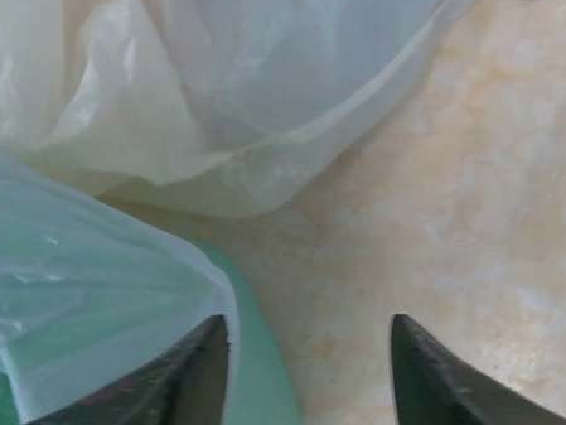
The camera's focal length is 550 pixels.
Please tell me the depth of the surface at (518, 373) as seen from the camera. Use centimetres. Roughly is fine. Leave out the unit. 34
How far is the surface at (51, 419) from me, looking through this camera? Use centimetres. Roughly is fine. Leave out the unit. 8
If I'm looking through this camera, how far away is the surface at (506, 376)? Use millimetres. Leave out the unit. 344
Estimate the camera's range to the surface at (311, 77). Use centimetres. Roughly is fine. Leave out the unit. 30
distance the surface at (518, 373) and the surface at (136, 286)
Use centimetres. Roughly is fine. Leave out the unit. 29
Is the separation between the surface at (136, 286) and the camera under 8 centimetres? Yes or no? No
